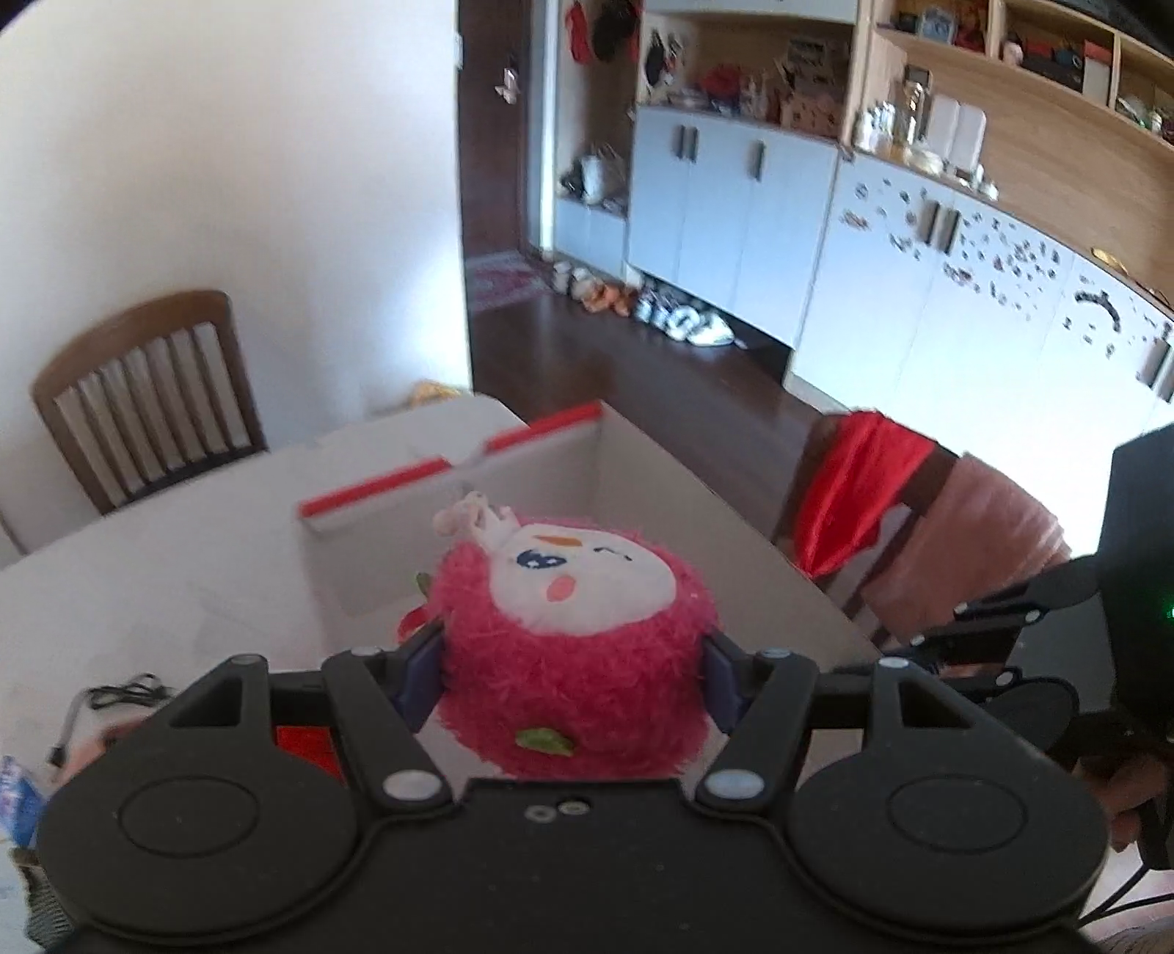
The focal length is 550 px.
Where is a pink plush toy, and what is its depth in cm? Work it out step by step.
Pixel: (572, 630)
Endpoints: (446, 631), (700, 653)
Apparent size = √((700 − 446)² + (653 − 631)²) = 255 px
Actual size ≈ 5.8 cm
Depth = focal length × actual size / apparent size = 550 × 5.8 / 255 = 12.5 cm
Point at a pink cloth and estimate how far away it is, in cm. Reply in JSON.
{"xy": [984, 538], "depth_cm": 42.8}
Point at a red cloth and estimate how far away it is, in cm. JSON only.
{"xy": [874, 455], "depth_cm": 50.8}
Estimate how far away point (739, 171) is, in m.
1.692
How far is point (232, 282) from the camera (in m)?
0.866
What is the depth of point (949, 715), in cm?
7.0
